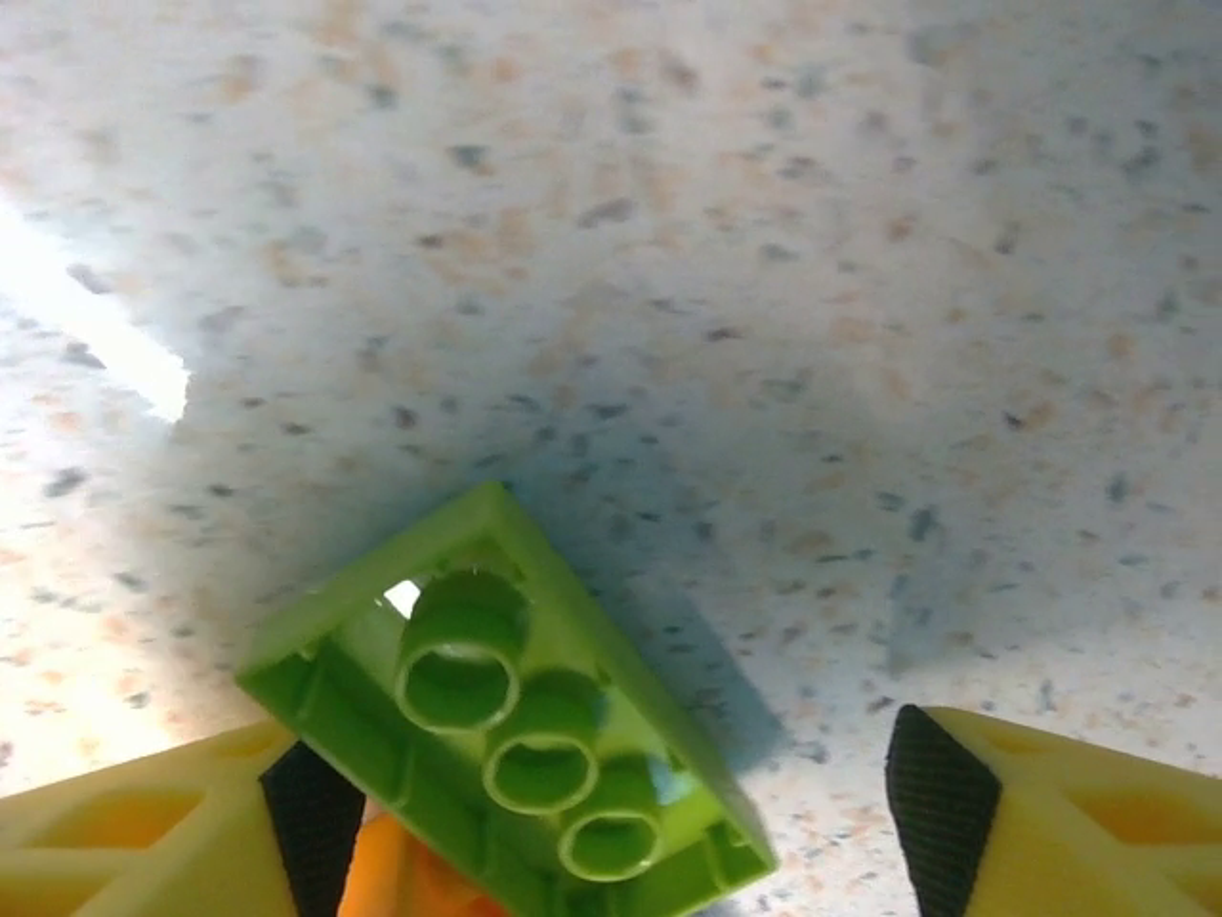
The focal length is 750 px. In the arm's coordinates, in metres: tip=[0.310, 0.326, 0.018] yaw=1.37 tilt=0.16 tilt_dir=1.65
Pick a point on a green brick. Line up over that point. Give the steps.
Green brick: at (516, 734)
Spot straight below the gripper: (624, 743)
Gap right in the image: about -0.013 m
Gap up in the image: about 0.009 m
Image right, in the arm's axes = (cos(yaw), sin(yaw)) = (cos(1.37), sin(1.37)) = (0.199, 0.980)
Image up, in the arm's axes = (-sin(yaw), cos(yaw)) = (-0.980, 0.199)
Move = gap right * image right + gap up * image up = -0.013 * (0.199, 0.980) + 0.009 * (-0.980, 0.199) = (-0.011, -0.011) m
Goal = tip + move = (0.310, 0.326) + (-0.011, -0.011) = (0.299, 0.315) m
Length of the move = sqrt((-0.011)^2 + (-0.011)^2) = 0.016 m
Lined up before moving (within 0.02 m)? 0.016 < 0.02, so yes
